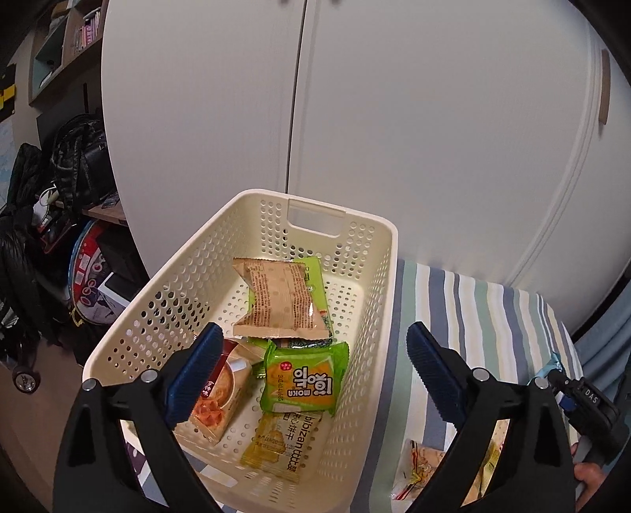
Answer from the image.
### Please determine whether the point at (274, 98) is closer to the camera than the point at (308, 63). (Y/N)
N

### Farther one, the point at (337, 276) or the point at (305, 382)?
point at (337, 276)

### How far is the point at (413, 184) from where the picture was taken (cm)? No need to be exact. Digits only.
30

### Distance from the point at (294, 97) to the point at (305, 382) (cm)? No need to be exact. Digits only.
32

### I need to know: is the point at (294, 97) nearer the camera than the point at (251, 362) is? (Y/N)
N

### dist the point at (251, 362) to the point at (274, 98) (cm)? No need to be exact. Digits only.
31

